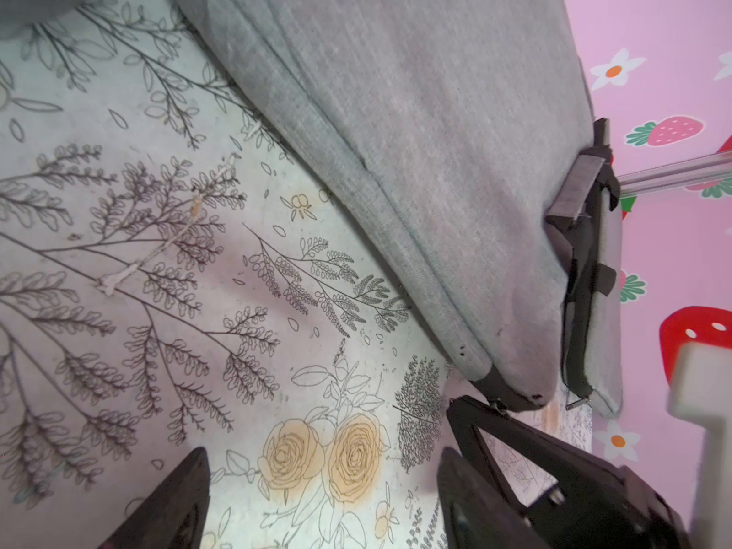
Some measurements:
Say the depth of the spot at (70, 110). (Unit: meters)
Somewhere near 0.076 meters.
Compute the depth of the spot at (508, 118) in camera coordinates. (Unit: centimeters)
It's roughly 21.2 centimeters from the lens.
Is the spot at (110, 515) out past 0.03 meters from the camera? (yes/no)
yes
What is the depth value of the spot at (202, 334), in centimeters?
Estimated at 9.8 centimeters.
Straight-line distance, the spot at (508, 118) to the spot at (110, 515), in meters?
My estimate is 0.263 meters.
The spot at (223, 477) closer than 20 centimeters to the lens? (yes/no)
yes
